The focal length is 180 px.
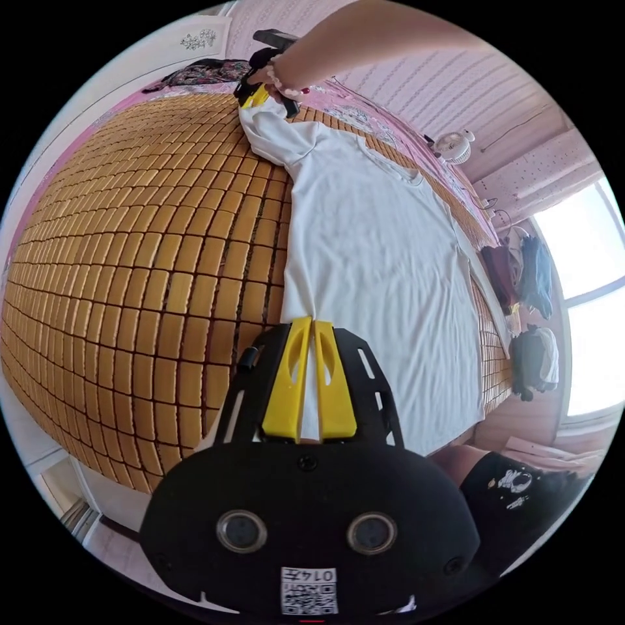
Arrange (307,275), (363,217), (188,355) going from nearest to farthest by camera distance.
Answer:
(188,355) → (307,275) → (363,217)

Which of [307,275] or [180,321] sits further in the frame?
[307,275]

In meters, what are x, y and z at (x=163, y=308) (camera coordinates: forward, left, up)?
(0.188, 0.193, 0.013)

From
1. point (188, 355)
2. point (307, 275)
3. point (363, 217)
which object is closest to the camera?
point (188, 355)

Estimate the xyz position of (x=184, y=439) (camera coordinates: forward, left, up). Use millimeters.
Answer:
(166, 164, -153)

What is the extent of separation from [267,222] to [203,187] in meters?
0.14

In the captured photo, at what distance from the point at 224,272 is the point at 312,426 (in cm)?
24.0

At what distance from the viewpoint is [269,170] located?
11.50 inches

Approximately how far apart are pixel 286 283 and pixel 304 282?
27 millimetres

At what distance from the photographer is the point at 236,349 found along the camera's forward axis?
8.57 inches

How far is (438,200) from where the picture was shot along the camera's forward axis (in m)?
0.56

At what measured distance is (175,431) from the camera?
164 mm

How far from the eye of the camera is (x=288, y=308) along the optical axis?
0.797 feet

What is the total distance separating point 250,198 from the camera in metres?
0.26

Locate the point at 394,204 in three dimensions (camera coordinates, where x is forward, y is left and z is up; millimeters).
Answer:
(414, -220, 313)

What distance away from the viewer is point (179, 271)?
0.667 feet

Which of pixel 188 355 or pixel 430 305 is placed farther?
pixel 430 305

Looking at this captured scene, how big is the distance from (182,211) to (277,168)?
21.3 centimetres

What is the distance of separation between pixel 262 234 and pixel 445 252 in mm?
558

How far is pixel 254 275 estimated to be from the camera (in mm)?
243

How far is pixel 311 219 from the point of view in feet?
0.96

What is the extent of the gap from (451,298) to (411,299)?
20.2 centimetres

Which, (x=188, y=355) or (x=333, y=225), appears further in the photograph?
(x=333, y=225)
